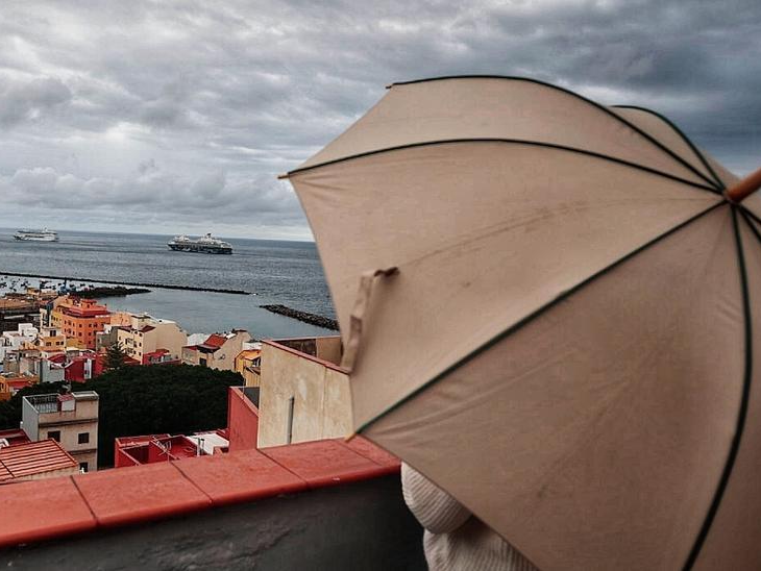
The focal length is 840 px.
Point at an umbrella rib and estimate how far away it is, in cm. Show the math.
Position in the image: (513, 142)
Endpoints: (285, 174), (713, 190)
Span in pixels = √((713 - 285)² + (190 - 174)²) = 428 px
Physical span ≈ 48.0 cm
Depth = focal length × physical span / span in pixels = 840 × 48.0 / 428 = 94.2 cm
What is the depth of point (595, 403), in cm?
92.4
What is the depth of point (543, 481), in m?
0.92
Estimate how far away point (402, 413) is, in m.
0.93
